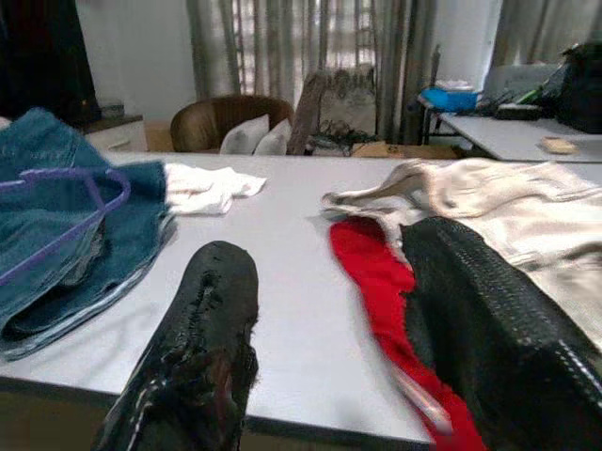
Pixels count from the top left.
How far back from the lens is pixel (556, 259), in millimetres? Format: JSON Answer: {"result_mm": 313}
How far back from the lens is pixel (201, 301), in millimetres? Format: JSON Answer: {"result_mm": 73}
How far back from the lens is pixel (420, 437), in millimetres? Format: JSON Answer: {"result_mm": 222}
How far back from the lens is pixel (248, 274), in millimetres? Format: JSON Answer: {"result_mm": 99}
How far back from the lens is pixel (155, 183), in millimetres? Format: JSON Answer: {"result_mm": 532}
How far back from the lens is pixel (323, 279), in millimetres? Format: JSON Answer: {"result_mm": 383}
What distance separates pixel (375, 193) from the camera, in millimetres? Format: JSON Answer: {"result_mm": 479}
